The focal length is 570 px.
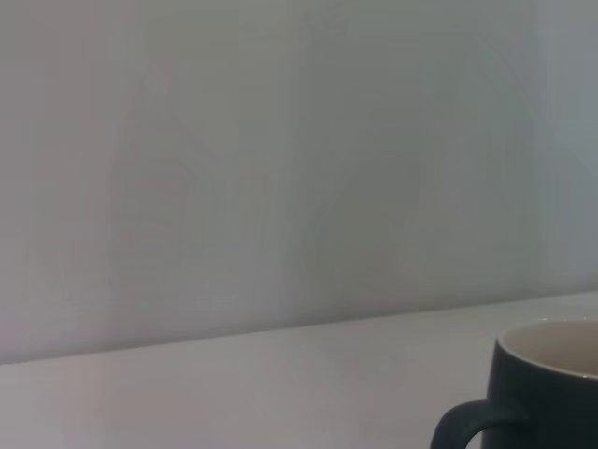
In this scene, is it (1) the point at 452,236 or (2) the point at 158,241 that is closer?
(2) the point at 158,241

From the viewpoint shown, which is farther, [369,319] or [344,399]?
[369,319]

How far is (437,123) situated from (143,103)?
29.0 cm

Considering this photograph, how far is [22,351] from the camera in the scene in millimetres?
520

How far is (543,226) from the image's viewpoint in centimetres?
63.6

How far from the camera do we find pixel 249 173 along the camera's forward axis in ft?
1.744

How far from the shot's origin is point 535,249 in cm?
64.0

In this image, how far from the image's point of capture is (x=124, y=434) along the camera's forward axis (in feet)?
1.306

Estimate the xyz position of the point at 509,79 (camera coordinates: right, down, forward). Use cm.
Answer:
(22.2, -15.2, 58.9)

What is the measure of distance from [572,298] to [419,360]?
25.3cm

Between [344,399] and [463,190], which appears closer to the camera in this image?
[344,399]

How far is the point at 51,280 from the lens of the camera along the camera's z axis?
1.653 feet

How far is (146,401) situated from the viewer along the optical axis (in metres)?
0.442

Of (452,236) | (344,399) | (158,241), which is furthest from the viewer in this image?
(452,236)

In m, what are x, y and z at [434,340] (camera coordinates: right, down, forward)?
(0.133, 0.108, 0.540)

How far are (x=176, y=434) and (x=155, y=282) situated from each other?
0.173m

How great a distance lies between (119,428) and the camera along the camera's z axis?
0.406 metres

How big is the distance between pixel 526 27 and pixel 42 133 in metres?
0.469

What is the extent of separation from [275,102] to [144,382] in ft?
0.879

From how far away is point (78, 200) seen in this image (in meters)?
0.487

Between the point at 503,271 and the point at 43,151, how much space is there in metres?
0.480

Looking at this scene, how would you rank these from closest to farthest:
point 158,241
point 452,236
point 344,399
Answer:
point 344,399 < point 158,241 < point 452,236

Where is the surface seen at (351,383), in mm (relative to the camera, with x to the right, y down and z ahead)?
(48, 127, 462)
